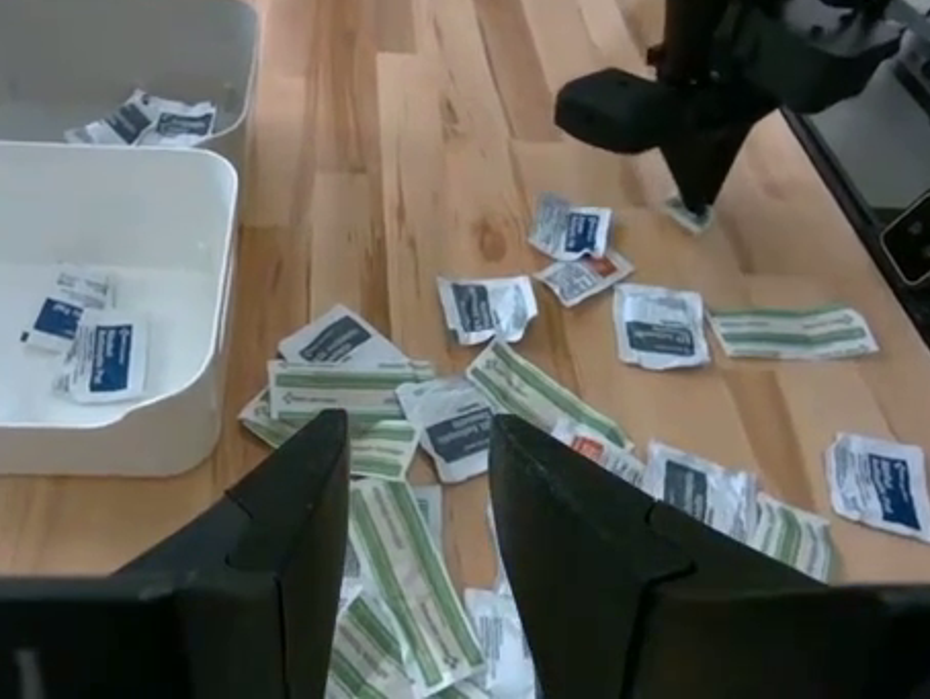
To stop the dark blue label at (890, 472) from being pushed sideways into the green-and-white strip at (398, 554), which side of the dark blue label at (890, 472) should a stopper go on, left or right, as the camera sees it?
left
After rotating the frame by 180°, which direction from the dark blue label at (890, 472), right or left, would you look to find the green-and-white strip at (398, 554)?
right
